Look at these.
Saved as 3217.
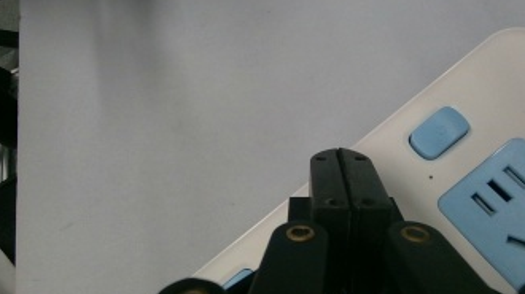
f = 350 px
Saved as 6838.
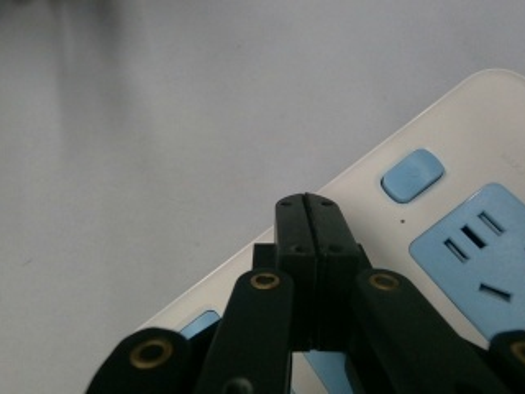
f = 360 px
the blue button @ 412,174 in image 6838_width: 1.2 centimetres
